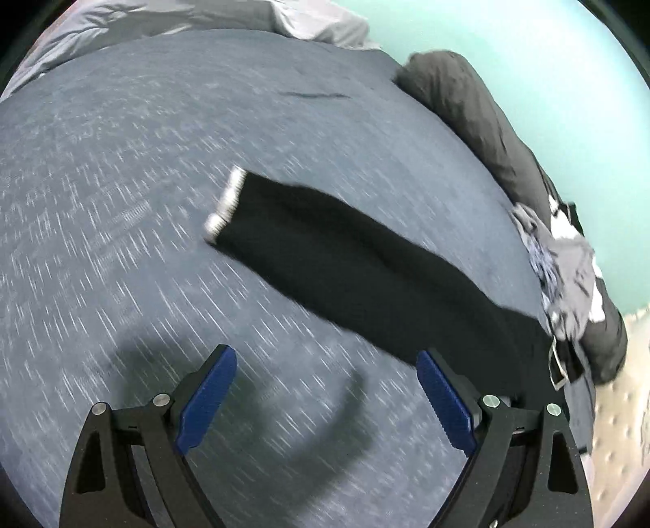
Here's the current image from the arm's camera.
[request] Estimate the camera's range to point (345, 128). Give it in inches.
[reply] 13.5 inches.
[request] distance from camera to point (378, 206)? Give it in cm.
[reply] 28.3 centimeters.
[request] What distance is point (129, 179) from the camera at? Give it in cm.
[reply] 14.5 centimeters.
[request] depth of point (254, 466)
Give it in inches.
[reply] 4.5 inches.
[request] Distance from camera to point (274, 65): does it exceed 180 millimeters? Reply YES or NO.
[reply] YES.
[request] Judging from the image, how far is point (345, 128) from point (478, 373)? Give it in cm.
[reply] 38.5 centimeters.
